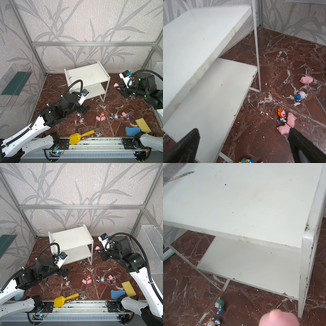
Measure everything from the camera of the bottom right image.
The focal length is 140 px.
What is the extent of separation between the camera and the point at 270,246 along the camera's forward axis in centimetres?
17.8

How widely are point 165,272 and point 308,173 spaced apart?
65.5cm

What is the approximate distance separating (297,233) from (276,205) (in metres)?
0.057

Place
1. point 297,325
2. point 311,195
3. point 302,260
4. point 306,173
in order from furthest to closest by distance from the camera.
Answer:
point 306,173, point 311,195, point 302,260, point 297,325

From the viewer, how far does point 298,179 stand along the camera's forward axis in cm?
22.9

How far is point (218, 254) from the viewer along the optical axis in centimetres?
42.3

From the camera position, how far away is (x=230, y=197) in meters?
0.248

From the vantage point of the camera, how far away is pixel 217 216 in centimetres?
23.0

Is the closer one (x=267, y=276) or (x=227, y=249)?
(x=267, y=276)

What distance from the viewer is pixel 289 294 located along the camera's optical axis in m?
0.292

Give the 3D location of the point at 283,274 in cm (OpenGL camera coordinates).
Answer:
(9.2, -6.7, -32.4)

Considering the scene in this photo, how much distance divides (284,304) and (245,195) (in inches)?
13.57

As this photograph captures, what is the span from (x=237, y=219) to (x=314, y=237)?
114mm

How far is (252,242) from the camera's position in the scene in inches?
7.56

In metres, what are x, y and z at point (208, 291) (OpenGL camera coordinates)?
(-0.127, -0.165, -0.560)

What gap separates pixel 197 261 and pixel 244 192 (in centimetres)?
47.9

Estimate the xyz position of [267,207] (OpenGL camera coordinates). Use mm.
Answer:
(34, 49, -210)

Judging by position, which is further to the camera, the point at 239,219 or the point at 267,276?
the point at 267,276

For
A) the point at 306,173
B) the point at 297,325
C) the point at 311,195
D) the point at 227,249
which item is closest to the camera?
the point at 297,325

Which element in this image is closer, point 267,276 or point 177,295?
point 267,276

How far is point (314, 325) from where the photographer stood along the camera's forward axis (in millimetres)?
370

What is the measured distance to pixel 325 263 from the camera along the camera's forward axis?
46.9cm

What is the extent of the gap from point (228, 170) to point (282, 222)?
0.172 metres
